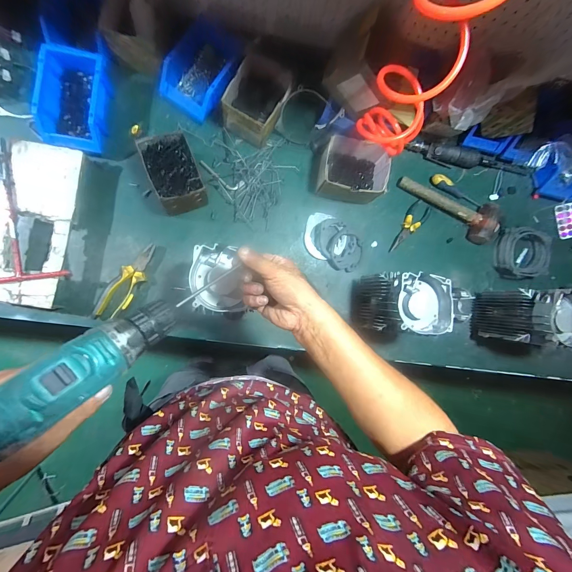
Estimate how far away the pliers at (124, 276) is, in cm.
66.8
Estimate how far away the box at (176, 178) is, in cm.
65.0
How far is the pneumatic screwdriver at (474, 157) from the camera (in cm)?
78.0
